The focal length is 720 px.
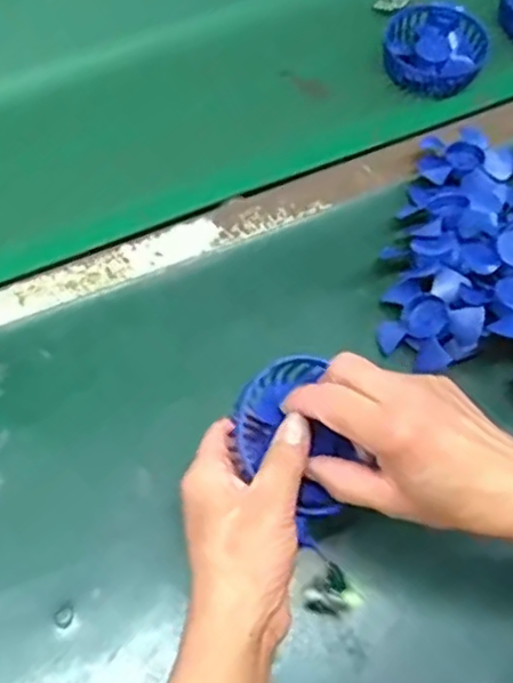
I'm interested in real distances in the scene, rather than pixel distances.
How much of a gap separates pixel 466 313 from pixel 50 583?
32.2 cm

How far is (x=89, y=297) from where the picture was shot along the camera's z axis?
1.734 feet

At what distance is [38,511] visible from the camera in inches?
18.13

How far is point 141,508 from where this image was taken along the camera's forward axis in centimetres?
46.8

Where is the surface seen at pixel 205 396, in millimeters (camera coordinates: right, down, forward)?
(-37, 38, 504)

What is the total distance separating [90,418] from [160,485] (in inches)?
2.67

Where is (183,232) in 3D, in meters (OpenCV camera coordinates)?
(-0.059, -0.086, 0.569)

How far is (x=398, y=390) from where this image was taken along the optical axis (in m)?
0.388

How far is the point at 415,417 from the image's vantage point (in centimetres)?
37.3

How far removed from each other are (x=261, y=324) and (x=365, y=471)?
16.0 cm

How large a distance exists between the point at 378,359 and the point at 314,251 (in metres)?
0.098

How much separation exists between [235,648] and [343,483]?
103mm

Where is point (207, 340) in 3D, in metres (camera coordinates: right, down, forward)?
(-0.037, 0.000, 0.519)

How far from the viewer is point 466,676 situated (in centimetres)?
43.5

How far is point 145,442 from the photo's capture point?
48.7cm

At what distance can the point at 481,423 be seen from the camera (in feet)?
1.283

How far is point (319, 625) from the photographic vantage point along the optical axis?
44.3 centimetres

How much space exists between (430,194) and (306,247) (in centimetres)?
10.4

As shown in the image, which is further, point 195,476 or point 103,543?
point 103,543
